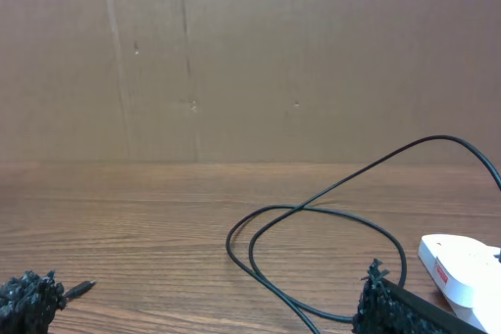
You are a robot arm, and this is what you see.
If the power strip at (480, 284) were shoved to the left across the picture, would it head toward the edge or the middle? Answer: The middle.
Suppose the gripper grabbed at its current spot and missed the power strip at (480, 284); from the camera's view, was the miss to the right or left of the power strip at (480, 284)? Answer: Left.
